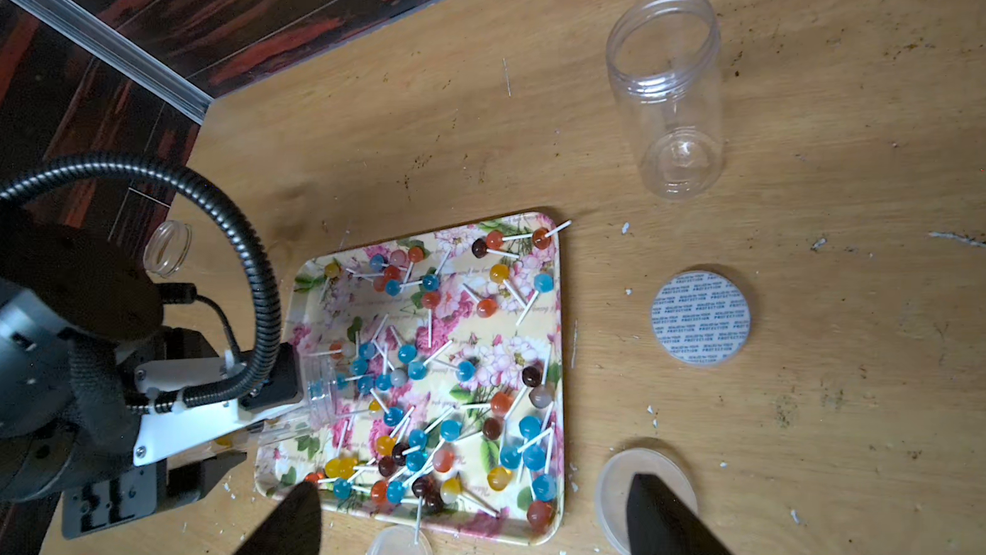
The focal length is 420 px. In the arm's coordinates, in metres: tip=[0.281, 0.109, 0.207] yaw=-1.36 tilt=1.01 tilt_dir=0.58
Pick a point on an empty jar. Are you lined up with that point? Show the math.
Empty jar: at (668, 109)
Spot straight below the gripper: (632, 489)
Error right in the picture ≈ 0.060 m
Error up in the picture ≈ 0.164 m
Picture right, in the arm's axes = (cos(yaw), sin(yaw)) = (cos(-1.36), sin(-1.36)) = (0.209, -0.978)
Picture up, in the arm's axes = (-sin(yaw), cos(yaw)) = (0.978, 0.209)
Move = error right · picture right + error up · picture up = 0.060 · (0.209, -0.978) + 0.164 · (0.978, 0.209) = (0.173, -0.024) m
Target = tip + move = (0.281, 0.109) + (0.173, -0.024) = (0.454, 0.085) m
Distance to move = √(0.173² + (-0.024)²) = 0.175 m
Lined up (within 0.02 m)? 0.175 ≥ 0.02, so no
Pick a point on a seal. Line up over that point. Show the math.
Seal: at (701, 316)
Spot straight below the gripper: (632, 489)
Error right in the picture ≈ 0.055 m
Error up in the picture ≈ 0.088 m
Picture right, in the arm's axes = (cos(yaw), sin(yaw)) = (cos(-1.36), sin(-1.36)) = (0.209, -0.978)
Picture up, in the arm's axes = (-sin(yaw), cos(yaw)) = (0.978, 0.209)
Move = error right · picture right + error up · picture up = 0.055 · (0.209, -0.978) + 0.088 · (0.978, 0.209) = (0.098, -0.035) m
Target = tip + move = (0.281, 0.109) + (0.098, -0.035) = (0.379, 0.074) m
Distance to move = √(0.098² + (-0.035)²) = 0.104 m
Already lined up (within 0.02 m)? 0.104 ≥ 0.02, so no
